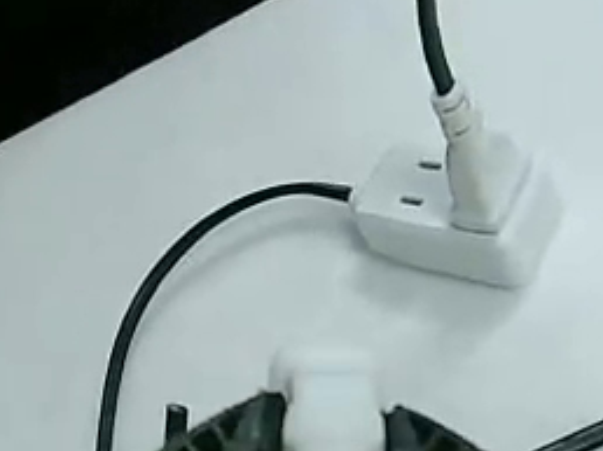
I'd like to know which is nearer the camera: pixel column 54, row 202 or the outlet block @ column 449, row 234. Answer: The outlet block @ column 449, row 234.
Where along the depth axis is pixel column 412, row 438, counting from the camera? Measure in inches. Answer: It's 5.1 in away.
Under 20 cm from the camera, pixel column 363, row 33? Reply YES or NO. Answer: NO
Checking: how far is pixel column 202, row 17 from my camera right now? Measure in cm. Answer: It's 58.8 cm away.
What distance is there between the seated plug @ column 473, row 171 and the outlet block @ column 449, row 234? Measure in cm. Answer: Just about 2.3 cm.
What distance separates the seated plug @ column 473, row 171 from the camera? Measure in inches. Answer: 9.6 in or so.
